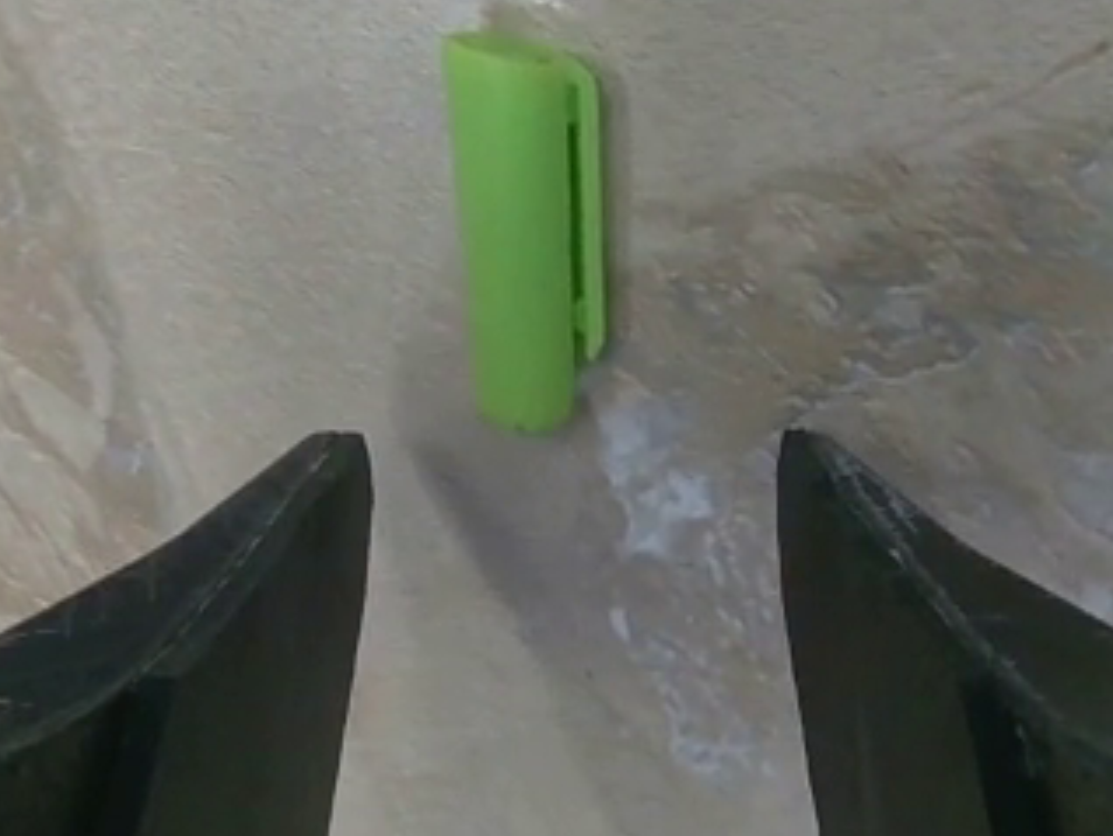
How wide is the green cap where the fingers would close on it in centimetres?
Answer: 1.5 centimeters
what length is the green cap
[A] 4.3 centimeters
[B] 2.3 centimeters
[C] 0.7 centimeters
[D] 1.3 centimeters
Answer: A
